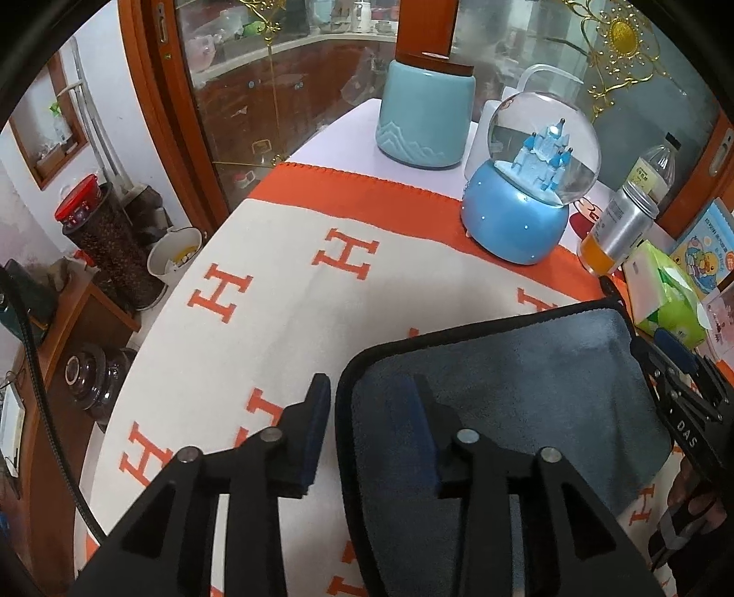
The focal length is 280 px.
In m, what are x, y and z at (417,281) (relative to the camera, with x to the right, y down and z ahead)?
(0.041, -0.023, 0.219)

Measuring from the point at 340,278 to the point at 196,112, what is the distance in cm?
85.6

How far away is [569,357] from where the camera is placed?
0.18 meters

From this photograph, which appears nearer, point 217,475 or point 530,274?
point 217,475

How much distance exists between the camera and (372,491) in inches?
5.13

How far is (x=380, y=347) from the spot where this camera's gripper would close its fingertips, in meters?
0.05

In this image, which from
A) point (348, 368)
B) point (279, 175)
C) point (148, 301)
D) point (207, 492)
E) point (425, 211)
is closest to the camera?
point (207, 492)

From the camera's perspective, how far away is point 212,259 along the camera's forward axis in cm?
22.2

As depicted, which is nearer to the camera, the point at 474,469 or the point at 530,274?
the point at 474,469

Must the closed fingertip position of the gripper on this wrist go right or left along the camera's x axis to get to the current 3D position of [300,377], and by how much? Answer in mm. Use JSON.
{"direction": "left", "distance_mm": 42}

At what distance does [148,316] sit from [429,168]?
1280 millimetres

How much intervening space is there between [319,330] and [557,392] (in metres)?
0.18

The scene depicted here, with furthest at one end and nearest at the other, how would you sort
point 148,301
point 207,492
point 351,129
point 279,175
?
point 148,301 → point 351,129 → point 279,175 → point 207,492

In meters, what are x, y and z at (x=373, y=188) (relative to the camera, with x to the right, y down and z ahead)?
(0.009, -0.126, 0.273)

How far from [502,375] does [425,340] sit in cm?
6.0

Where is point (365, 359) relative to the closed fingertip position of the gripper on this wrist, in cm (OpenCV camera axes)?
(0.1, -0.6, 3.8)

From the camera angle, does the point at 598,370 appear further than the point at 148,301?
No

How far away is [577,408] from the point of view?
0.16m

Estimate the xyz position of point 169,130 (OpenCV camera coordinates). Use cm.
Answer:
(-63.1, -58.1, 60.2)

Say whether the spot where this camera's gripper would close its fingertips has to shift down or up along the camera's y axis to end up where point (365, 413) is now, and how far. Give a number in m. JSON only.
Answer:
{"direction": "down", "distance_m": 0.023}

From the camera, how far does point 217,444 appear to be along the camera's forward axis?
15.1 centimetres

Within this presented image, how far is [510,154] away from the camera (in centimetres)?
17.6

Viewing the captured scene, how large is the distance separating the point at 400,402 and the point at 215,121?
3.067 feet

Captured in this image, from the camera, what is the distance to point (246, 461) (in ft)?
0.22

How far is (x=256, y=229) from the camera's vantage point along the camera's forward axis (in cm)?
24.0

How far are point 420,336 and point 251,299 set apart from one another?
0.420ft

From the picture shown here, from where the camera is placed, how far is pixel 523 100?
14.4 cm
